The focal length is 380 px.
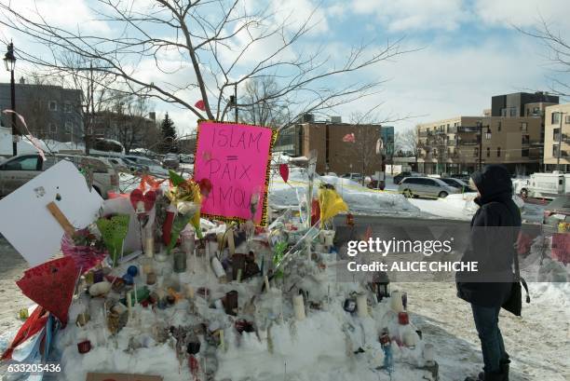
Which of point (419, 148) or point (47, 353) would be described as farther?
point (419, 148)

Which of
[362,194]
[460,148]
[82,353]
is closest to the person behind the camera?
[82,353]

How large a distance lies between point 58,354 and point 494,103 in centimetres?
8053

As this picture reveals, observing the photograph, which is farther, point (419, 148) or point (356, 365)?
point (419, 148)

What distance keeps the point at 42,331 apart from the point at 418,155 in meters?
71.6

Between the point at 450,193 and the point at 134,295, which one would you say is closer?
the point at 134,295

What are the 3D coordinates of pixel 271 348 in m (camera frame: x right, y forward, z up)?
(-0.10, 2.89, -1.19)

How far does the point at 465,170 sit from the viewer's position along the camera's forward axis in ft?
203

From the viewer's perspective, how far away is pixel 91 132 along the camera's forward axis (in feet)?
41.7

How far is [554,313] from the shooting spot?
181 inches

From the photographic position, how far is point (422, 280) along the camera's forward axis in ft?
20.1

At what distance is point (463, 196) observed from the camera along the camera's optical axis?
58.2ft

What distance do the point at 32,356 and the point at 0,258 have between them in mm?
5301

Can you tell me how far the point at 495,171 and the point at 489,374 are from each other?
5.18 ft

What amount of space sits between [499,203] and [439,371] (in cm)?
153

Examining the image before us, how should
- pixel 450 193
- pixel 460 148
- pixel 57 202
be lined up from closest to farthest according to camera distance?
pixel 57 202 < pixel 450 193 < pixel 460 148

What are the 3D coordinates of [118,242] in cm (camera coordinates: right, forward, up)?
(-136, 314, -43)

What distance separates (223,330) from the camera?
290cm

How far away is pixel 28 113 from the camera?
26.5 meters

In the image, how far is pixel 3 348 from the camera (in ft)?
11.3

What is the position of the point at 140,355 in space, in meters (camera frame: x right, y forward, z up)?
(-1.03, 2.73, -1.17)

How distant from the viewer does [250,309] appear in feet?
9.98

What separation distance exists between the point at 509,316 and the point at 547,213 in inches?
263
